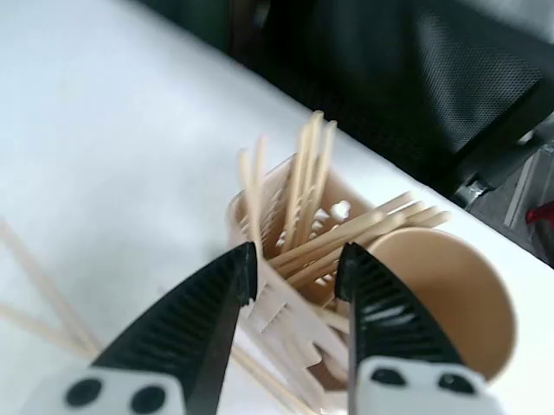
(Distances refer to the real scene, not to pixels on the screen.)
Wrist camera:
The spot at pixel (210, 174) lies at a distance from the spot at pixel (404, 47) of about 11 inches.
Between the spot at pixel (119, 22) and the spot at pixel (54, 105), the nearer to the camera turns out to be the spot at pixel (54, 105).
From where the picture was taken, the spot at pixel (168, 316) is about 4 inches away.
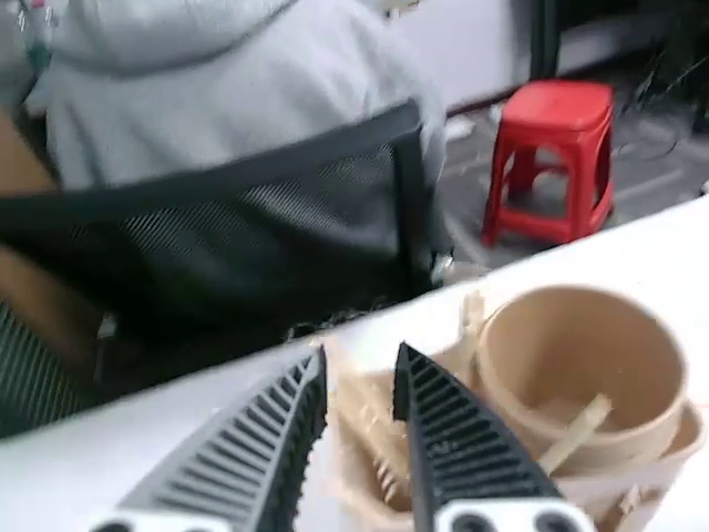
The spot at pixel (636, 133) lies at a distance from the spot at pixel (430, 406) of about 86 inches.
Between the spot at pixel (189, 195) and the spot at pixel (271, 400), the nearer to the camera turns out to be the spot at pixel (271, 400).
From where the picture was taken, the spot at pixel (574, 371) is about 9 inches away.
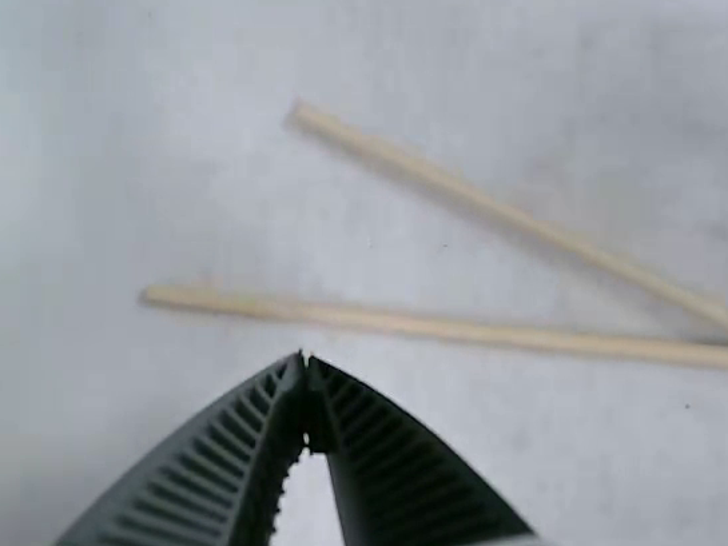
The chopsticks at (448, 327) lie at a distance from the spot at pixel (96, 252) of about 4 inches.
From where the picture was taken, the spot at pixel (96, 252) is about 7 inches away.
